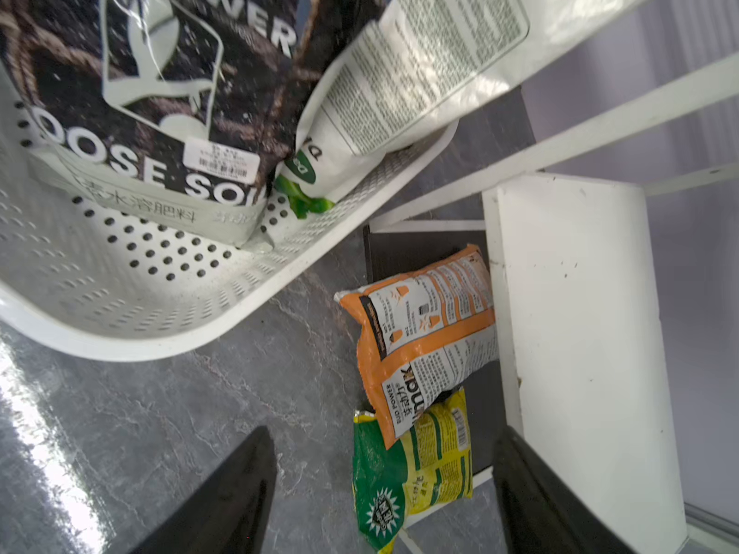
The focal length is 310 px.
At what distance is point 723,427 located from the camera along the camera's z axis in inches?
16.54

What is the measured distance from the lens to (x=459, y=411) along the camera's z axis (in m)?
0.326

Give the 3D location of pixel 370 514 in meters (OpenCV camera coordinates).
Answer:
(0.001, 0.189, 0.270)

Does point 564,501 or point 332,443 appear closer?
point 564,501

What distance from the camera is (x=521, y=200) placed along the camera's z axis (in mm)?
188

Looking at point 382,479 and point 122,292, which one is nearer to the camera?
point 122,292

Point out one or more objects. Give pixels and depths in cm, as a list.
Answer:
- green-and-yellow bag [410,472]: 28.4 cm
- orange fertilizer bag [419,335]: 28.6 cm
- white shelf board [578,335]: 20.5 cm

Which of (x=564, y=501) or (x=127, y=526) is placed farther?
(x=127, y=526)

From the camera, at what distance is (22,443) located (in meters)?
0.212

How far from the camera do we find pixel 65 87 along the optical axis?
15.6 cm

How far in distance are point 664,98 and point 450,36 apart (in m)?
0.110

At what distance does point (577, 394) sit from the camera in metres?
0.199

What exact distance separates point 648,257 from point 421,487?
0.280 meters

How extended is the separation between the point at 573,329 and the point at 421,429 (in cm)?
16.2

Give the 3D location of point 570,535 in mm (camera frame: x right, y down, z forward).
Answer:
(38, 46, 58)

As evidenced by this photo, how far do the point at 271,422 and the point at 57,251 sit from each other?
0.192 m

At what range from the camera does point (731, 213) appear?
34.1 cm

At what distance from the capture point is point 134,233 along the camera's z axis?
241 mm
